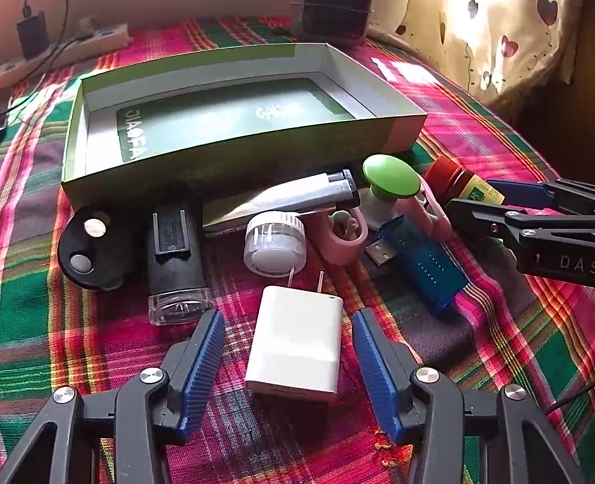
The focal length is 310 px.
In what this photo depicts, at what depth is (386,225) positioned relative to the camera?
15.7cm

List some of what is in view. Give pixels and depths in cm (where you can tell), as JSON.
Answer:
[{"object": "plaid table", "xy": [10, 322]}, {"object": "white charger", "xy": [295, 344], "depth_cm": 10.7}, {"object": "white cap", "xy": [274, 240], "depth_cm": 12.8}]

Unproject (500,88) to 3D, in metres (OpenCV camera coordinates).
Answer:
(0.430, -0.316, 0.489)

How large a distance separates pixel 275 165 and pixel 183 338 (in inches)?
4.27

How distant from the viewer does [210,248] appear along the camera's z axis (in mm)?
150

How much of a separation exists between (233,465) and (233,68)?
29.4 cm

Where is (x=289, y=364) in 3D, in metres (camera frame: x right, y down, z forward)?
(-0.003, 0.042, 0.102)

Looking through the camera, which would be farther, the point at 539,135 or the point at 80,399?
the point at 539,135

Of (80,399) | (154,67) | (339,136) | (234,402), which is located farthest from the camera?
(154,67)

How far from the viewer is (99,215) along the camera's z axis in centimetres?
12.8

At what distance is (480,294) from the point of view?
0.153 meters

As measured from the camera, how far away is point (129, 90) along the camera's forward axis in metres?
0.217

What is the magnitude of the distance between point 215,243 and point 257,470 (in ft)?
0.353

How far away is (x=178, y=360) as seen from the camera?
0.084m

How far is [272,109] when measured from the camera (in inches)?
9.34

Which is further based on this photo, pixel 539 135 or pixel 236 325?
pixel 539 135

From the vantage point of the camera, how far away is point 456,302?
150mm

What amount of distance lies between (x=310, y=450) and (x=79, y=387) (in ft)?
0.323
